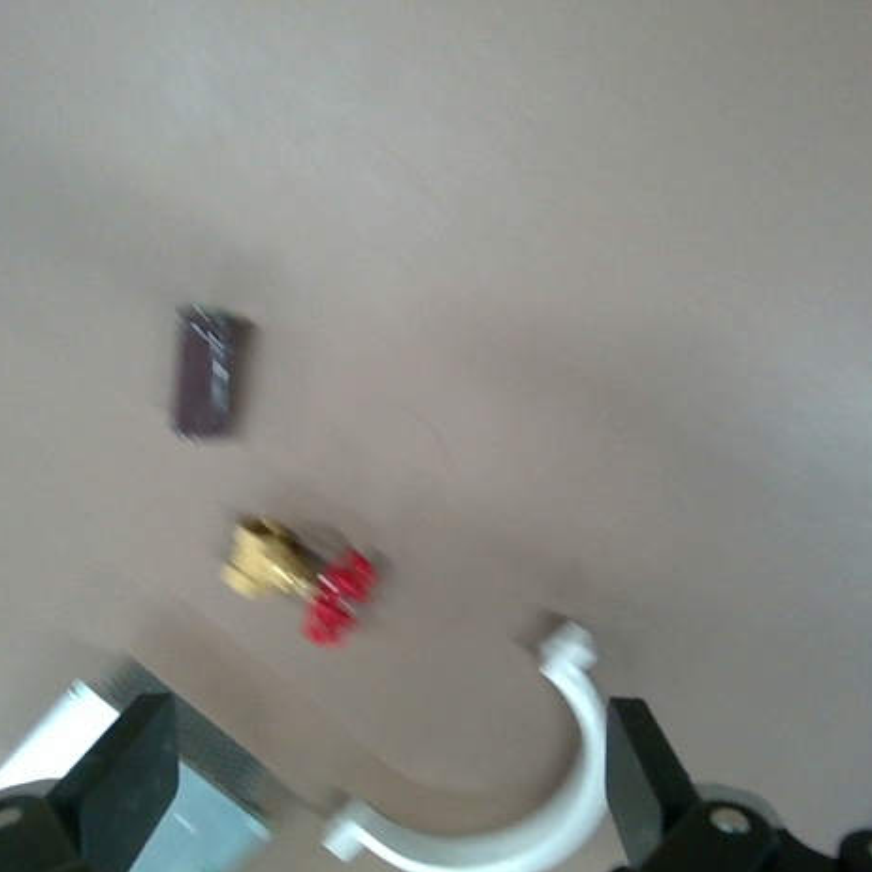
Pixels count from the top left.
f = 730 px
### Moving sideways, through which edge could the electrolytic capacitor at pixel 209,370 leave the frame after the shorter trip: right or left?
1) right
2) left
2) left

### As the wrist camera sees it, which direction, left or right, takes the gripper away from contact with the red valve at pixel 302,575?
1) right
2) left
1) right

